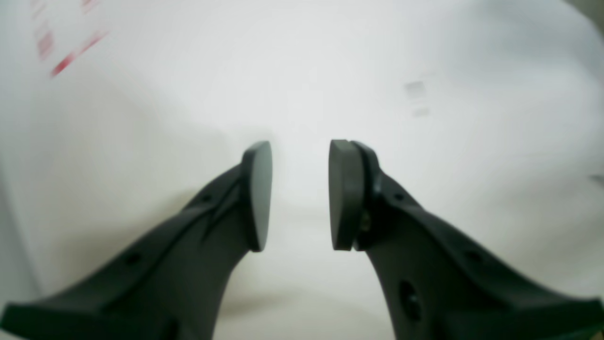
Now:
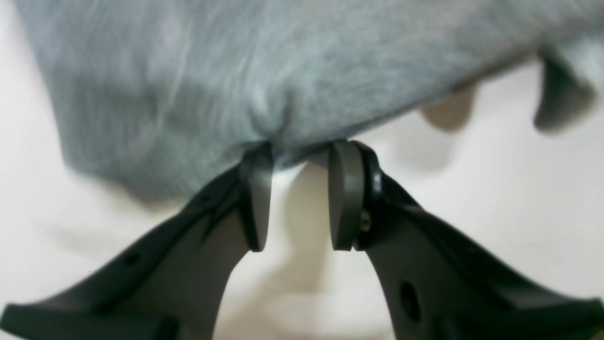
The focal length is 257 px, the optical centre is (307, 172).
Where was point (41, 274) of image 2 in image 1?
[256, 97]
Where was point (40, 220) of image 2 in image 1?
[294, 51]
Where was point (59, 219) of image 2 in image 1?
[310, 56]
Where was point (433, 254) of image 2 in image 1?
on the gripper
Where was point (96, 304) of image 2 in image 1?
on the gripper
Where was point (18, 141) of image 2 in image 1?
out of view
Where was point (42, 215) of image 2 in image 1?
[298, 47]
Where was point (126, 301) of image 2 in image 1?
on the gripper
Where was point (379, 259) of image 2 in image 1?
on the gripper
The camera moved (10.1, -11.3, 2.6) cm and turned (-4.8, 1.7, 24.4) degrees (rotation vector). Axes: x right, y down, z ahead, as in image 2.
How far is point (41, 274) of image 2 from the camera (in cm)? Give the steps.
Same point in image 1: (256, 97)
Lens distortion: too large to triangulate
Estimated depth ≈ 15.7 cm
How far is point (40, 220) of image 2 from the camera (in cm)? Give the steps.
Same point in image 1: (294, 51)
Lens distortion: small
Corrected for the turn = (294, 51) rotated by (4.8, -1.7, -24.4) degrees = (230, 42)
Disparity in x = 230 − 40 = 190 px
Pixels from centre = 230 − 307 = -77 px
Depth = (focal length × move right − pixels from centre × move ahead) / disparity = (257 × 10.1 − (-77) × 2.6) / 190 = (2595.7 − (-200.2)) / 190 = 2795.9 / 190 = 14.7 cm
